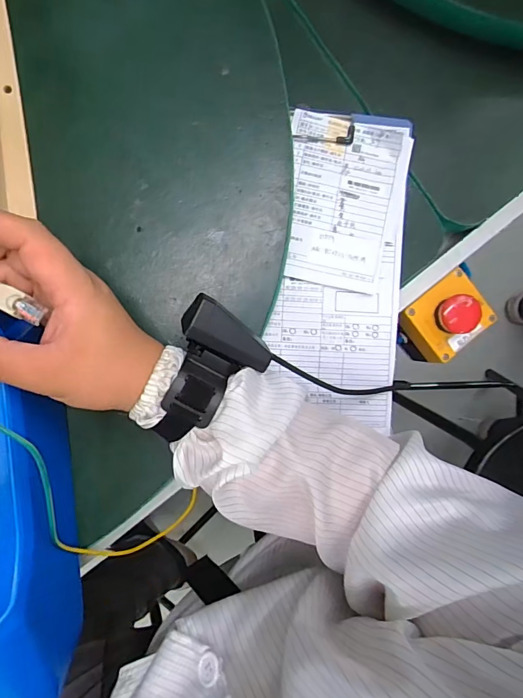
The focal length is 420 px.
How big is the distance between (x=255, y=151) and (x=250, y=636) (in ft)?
1.215

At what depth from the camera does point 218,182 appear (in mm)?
342

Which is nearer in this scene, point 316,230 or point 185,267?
point 185,267

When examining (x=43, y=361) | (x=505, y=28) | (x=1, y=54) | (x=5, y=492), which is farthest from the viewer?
(x=505, y=28)

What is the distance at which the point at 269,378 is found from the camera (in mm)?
317

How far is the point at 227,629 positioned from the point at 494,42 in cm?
55.2

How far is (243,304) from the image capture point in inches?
13.65

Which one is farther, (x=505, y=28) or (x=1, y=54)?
(x=505, y=28)

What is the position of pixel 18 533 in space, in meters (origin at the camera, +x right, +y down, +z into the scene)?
(-0.157, 0.119, 0.271)

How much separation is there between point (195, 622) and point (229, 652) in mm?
36

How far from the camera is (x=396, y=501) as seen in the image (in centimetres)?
26.8

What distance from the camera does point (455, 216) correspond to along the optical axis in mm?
424

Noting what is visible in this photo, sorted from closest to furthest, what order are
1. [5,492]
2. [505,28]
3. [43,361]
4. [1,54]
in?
[43,361] → [5,492] → [1,54] → [505,28]

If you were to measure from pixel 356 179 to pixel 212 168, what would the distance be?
0.450ft

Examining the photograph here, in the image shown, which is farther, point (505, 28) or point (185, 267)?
point (505, 28)

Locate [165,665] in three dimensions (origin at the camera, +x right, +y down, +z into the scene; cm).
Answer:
(-6.9, 22.9, 30.4)

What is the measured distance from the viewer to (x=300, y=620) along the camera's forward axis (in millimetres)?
270

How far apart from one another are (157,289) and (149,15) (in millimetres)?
215

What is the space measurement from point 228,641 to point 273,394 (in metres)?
0.181

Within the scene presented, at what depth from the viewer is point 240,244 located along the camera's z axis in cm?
34.6

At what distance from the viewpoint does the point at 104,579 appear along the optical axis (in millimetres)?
656

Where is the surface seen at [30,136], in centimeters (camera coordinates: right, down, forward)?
(-17.9, -16.5, 32.6)

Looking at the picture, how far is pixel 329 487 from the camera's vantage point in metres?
0.285
